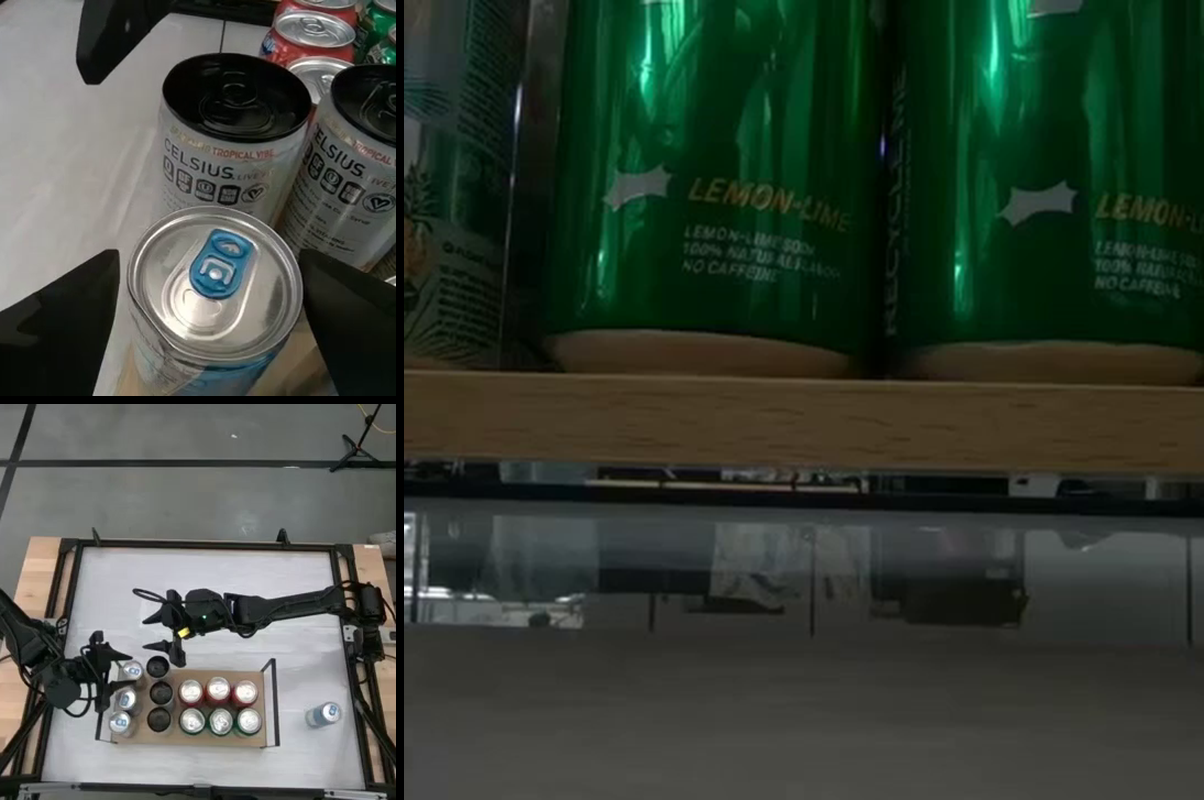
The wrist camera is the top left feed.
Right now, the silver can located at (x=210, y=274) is 0.7 in from the gripper tips.
